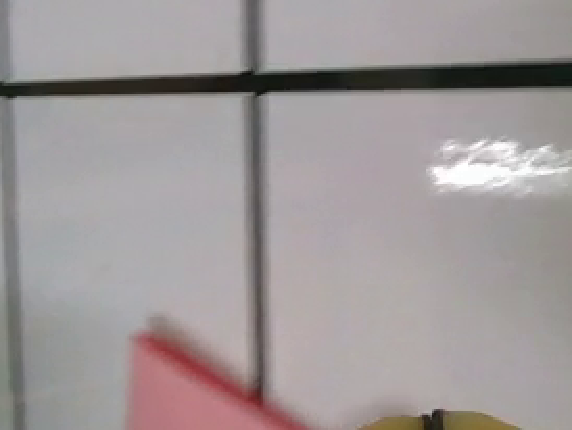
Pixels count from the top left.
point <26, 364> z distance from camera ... 0.236 metres.
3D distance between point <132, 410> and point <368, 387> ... 0.074 metres.
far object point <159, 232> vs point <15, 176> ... Point <15, 176>.
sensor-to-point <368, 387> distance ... 0.144 metres.
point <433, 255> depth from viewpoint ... 0.131 metres.
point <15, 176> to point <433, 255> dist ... 0.138 metres.
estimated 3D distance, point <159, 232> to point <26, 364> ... 0.075 metres.
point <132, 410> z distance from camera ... 0.199 metres.
